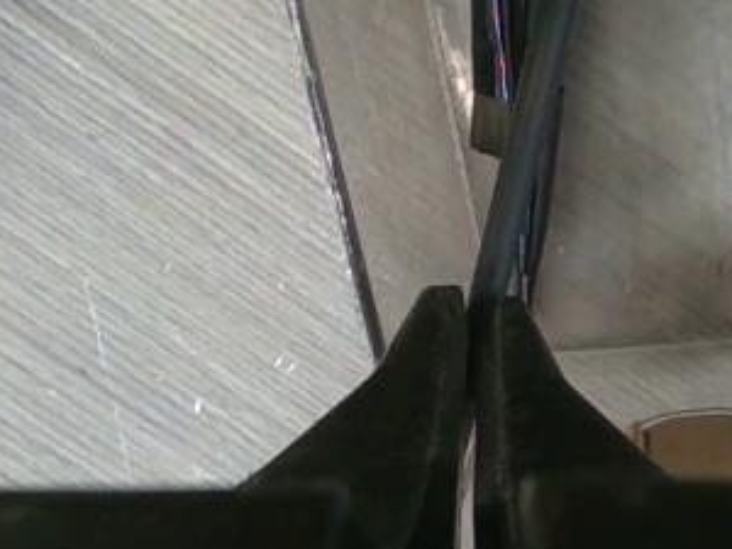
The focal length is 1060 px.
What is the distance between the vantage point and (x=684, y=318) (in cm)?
19.5

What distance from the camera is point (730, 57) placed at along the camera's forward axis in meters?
0.173

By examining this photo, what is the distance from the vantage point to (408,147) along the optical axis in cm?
19.5

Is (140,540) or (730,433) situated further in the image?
(730,433)

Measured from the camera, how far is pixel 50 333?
0.233 m

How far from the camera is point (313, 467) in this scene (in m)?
0.089

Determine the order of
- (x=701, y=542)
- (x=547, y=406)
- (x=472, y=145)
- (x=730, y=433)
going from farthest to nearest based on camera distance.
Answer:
(x=472, y=145) → (x=730, y=433) → (x=547, y=406) → (x=701, y=542)

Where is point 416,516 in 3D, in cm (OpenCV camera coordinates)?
(0.4, 1.6, 7.4)

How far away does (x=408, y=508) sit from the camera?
0.077m

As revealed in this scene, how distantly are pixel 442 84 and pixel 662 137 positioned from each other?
0.040 meters

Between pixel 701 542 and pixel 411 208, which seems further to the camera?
pixel 411 208

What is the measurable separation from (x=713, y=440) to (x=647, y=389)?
0.131 ft

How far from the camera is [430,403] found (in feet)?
0.334

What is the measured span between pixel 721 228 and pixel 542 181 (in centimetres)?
3.4

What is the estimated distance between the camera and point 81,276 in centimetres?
22.5

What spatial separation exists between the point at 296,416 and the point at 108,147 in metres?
0.066

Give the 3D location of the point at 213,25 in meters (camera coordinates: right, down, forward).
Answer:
(-0.027, -0.046, 0.195)

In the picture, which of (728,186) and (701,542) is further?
(728,186)

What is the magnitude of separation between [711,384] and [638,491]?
0.175 metres

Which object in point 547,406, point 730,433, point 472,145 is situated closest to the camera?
point 547,406

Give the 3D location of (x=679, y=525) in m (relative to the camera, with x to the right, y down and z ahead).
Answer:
(0.010, 0.008, 0.034)

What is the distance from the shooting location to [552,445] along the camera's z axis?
9.1cm
